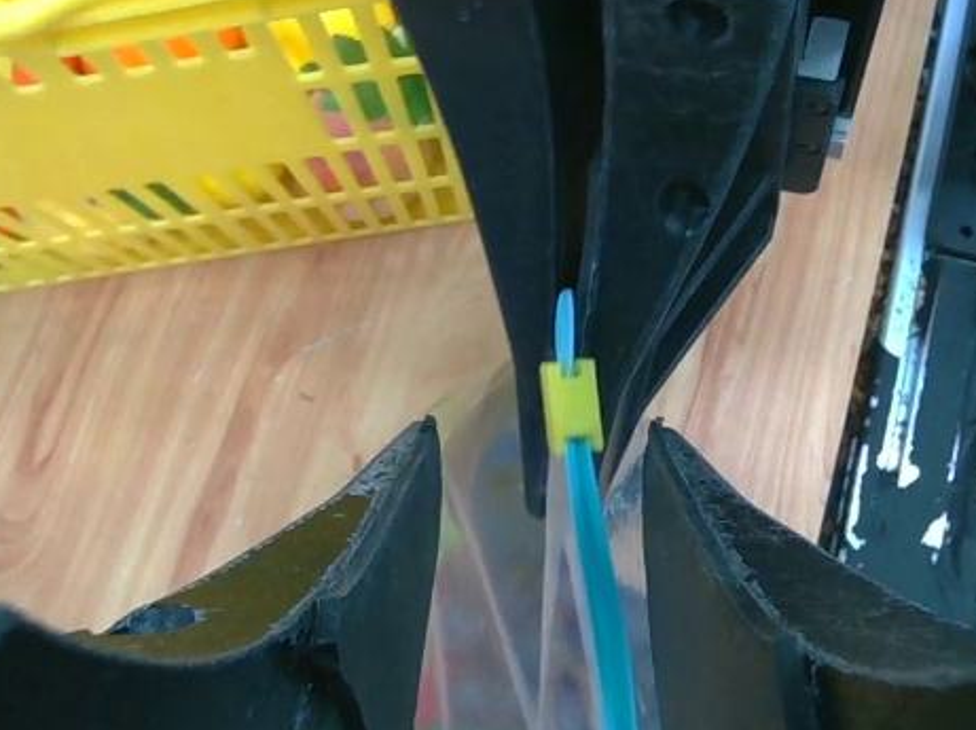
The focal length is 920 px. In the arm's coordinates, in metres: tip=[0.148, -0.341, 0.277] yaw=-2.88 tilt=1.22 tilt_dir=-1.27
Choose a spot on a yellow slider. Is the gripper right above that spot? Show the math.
Yellow slider: at (570, 403)
Spot straight below the gripper: (545, 451)
Offset right in the picture ≈ 0.005 m
Offset up in the picture ≈ 0.007 m
Picture right, in the arm's axes = (cos(yaw), sin(yaw)) = (cos(-2.88), sin(-2.88)) = (-0.966, -0.259)
Picture up, in the arm's axes = (-sin(yaw), cos(yaw)) = (0.259, -0.966)
Move = offset right × picture right + offset up × picture up = 0.005 × (-0.966, -0.259) + 0.007 × (0.259, -0.966) = (-0.003, -0.008) m
Goal = tip + move = (0.148, -0.341) + (-0.003, -0.008) = (0.145, -0.349) m
Distance to move = √((-0.003)² + (-0.008)²) = 0.009 m
Lined up (within 0.02 m)? 0.009 < 0.02, so yes
